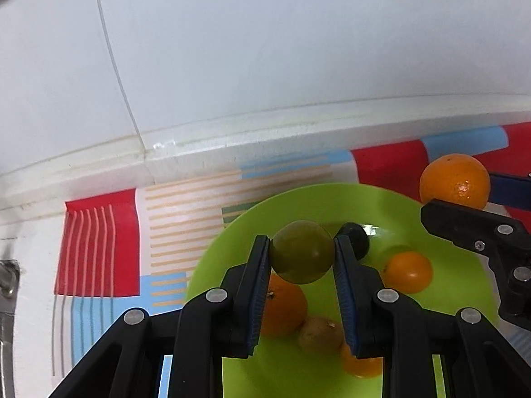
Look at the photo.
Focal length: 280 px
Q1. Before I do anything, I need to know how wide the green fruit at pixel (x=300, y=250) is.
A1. approx. 2.7 cm

